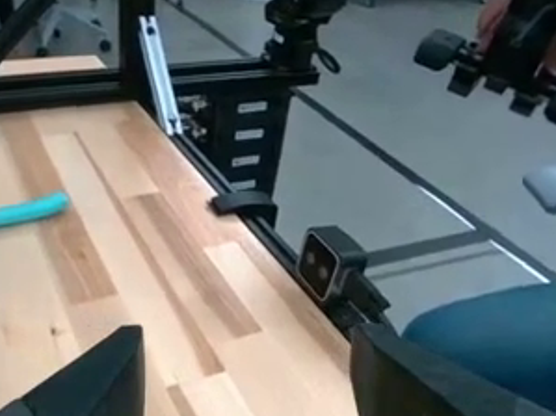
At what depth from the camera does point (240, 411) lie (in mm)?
377

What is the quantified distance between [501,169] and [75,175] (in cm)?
261.3

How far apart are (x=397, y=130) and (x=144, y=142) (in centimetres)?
256.7

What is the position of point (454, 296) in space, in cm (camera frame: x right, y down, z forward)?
(57.0, 29.2, 204.5)

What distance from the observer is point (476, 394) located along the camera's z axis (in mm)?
79

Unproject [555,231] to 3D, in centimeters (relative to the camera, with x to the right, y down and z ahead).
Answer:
(107.1, 9.6, 250.3)

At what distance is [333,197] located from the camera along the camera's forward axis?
248.0 centimetres

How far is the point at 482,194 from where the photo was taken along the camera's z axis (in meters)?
2.679

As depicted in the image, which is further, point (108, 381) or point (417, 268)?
point (417, 268)

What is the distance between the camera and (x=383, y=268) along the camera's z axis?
2122 mm

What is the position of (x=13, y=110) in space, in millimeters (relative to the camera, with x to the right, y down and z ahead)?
(-320, -119, 702)

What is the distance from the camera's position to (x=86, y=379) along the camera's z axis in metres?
0.077

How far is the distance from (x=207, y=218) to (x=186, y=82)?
1.012 ft

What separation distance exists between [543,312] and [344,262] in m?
0.503

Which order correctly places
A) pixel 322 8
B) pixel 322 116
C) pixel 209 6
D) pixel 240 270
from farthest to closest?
pixel 209 6, pixel 322 116, pixel 322 8, pixel 240 270

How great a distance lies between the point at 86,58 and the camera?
87.1 cm

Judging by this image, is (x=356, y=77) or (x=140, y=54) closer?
(x=140, y=54)

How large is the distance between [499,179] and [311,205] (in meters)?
0.950

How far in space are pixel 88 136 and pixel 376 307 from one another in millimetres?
401

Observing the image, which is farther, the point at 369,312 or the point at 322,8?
the point at 322,8

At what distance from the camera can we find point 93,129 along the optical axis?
69.1 centimetres

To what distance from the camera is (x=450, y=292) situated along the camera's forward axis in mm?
2054

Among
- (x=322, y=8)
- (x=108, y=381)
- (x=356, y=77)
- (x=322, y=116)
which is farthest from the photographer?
(x=356, y=77)
